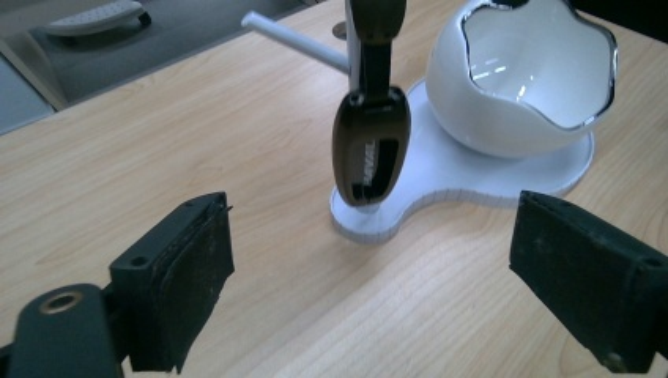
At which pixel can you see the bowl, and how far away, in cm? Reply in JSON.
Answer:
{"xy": [528, 77], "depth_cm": 30.1}

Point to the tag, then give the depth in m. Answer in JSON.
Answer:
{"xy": [371, 148], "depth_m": 0.176}

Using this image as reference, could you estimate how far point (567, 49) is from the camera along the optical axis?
27.5cm

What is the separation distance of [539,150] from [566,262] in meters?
0.194

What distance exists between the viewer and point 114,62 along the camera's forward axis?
4.768 feet

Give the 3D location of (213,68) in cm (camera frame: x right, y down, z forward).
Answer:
(-14.0, -14.1, 40.0)

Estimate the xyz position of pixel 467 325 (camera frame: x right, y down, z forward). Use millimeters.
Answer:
(88, 89, 221)

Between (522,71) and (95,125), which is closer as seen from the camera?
(522,71)

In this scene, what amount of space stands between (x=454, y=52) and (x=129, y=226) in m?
0.283

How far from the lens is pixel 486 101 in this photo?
0.222m

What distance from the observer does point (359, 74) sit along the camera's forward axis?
0.483 ft

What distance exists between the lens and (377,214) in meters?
0.257

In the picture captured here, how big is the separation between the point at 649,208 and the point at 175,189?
38.7cm

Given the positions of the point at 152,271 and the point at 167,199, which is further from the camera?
the point at 167,199

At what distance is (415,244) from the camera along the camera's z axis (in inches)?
10.09

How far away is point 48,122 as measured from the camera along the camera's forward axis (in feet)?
1.172

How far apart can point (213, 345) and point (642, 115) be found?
0.424 metres

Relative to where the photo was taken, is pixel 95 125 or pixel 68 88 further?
pixel 68 88

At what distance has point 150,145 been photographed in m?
0.330
